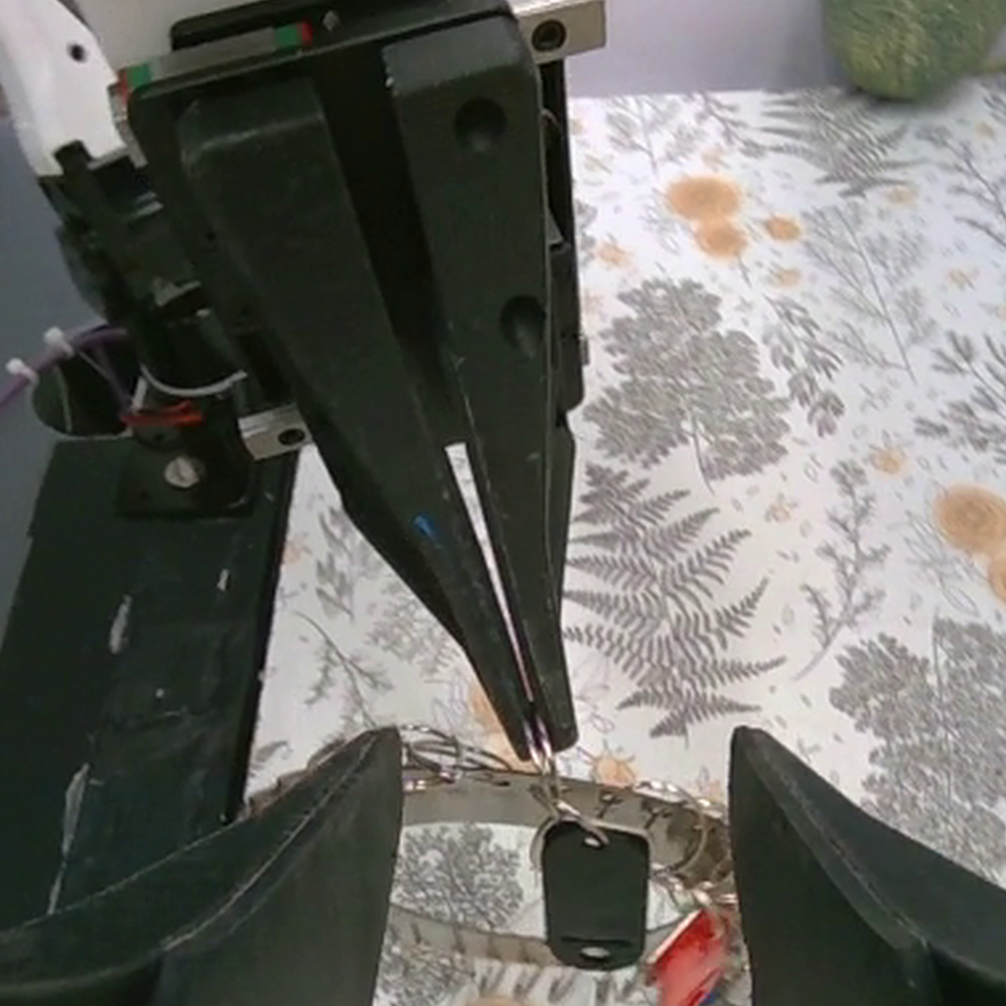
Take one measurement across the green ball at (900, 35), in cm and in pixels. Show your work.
True size ≈ 10.3 cm
Edges: (829, 35), (999, 35)
Size in the image = 999 - 829 = 170 px
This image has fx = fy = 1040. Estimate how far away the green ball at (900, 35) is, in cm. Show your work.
Depth = focal length × true size / size in the image = 1040 × 10.3 / 170 = 63.0 cm
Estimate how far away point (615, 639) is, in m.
0.472
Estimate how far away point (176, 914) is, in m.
0.081
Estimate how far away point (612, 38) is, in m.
0.735
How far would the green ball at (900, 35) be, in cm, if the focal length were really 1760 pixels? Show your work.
Depth = focal length × true size / size in the image = 1760 × 10.3 / 170 = 106.6 cm
